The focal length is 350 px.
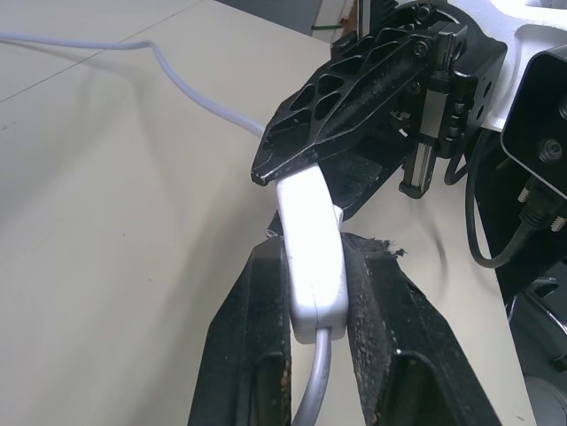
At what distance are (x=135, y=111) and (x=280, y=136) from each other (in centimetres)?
23.8

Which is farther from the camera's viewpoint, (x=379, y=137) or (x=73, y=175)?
(x=73, y=175)

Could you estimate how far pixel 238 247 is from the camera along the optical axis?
229 mm

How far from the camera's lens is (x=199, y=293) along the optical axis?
19.6cm

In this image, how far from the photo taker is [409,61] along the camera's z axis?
115 millimetres

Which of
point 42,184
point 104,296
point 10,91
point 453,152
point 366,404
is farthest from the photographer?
point 10,91

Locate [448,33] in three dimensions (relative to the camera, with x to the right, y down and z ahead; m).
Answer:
(0.053, -0.058, 0.110)

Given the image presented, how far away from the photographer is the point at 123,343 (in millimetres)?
164

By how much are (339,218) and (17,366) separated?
0.149 meters

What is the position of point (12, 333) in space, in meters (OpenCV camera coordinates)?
(-0.121, 0.053, 0.154)

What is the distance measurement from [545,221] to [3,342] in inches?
9.14

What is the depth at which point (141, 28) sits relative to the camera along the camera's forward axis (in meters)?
0.408

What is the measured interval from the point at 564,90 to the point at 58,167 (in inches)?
10.58

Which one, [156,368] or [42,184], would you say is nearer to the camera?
[156,368]

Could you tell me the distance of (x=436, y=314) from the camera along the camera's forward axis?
66mm

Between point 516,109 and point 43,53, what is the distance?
38.4 cm

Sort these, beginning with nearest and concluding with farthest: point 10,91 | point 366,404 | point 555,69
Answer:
point 366,404
point 555,69
point 10,91

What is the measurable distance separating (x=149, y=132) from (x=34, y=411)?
207 mm

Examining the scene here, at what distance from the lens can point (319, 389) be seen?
0.246 feet

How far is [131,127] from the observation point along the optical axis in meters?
0.282

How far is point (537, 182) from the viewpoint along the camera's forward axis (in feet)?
0.430

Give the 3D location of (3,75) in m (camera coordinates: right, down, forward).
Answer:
(-0.231, -0.115, 0.285)

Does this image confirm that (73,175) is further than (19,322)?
Yes
